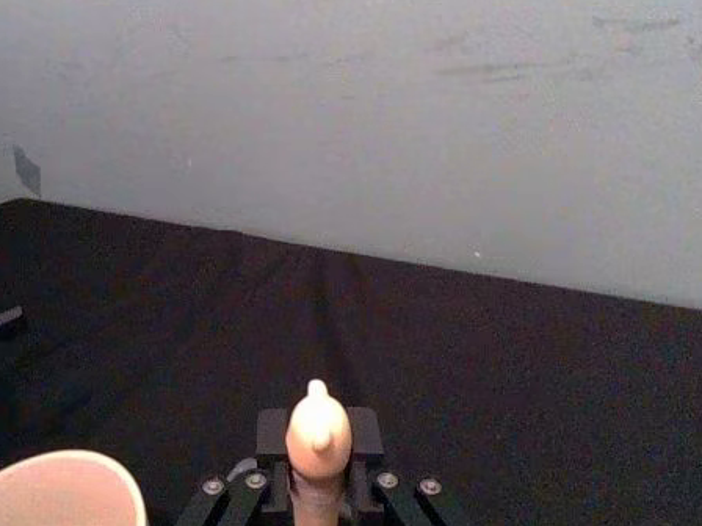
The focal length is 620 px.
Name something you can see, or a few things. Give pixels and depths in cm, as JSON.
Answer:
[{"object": "handle", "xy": [318, 459], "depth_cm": 14.2}]

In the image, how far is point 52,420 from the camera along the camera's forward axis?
0.44 metres

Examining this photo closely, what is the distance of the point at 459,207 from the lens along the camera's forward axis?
46.0cm

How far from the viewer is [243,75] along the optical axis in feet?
1.60

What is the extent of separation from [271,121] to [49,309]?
28.7 centimetres

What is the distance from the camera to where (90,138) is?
2.157ft

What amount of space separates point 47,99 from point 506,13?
0.52 meters

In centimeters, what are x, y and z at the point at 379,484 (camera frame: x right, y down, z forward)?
(0.6, 4.8, 13.8)

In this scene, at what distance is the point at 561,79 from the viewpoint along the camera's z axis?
36.7cm

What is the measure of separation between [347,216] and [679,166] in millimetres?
247

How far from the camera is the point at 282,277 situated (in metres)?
0.52

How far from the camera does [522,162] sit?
0.41 m

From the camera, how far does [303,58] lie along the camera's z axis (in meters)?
0.45

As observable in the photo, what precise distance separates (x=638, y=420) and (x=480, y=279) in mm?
153

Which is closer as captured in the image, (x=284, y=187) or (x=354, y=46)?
(x=354, y=46)

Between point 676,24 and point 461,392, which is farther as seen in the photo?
point 461,392

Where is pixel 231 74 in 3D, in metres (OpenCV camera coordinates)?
(-0.098, -0.155, 0.493)

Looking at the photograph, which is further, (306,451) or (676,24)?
(676,24)
